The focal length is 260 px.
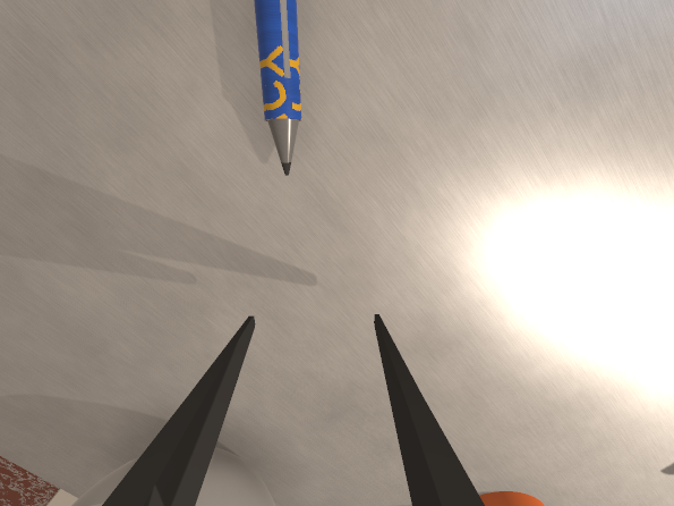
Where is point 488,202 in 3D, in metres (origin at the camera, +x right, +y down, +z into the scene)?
(0.086, -0.029, 0.151)

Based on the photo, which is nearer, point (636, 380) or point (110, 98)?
point (110, 98)

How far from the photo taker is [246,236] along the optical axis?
159mm

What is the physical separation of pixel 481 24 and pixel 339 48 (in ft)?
0.22

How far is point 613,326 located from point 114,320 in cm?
34.2

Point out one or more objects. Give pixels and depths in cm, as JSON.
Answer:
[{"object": "bowl", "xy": [216, 497], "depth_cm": 17.0}, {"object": "marker", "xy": [279, 59], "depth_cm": 11.0}]

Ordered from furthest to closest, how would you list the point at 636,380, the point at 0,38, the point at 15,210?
the point at 636,380, the point at 15,210, the point at 0,38

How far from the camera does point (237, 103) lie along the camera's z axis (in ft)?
0.43

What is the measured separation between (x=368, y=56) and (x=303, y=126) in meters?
0.04

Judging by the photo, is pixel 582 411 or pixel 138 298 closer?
pixel 138 298

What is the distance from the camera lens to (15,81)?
0.416 ft

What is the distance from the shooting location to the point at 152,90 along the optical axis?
0.13 metres

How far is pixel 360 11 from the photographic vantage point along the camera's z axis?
11.8cm

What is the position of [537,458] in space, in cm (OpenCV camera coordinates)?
(16.9, 17.3, 23.3)

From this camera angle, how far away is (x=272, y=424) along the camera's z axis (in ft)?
0.72

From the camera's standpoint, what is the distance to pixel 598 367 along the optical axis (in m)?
0.20

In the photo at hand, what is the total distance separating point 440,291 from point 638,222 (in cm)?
11.5

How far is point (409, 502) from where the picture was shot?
0.26 metres
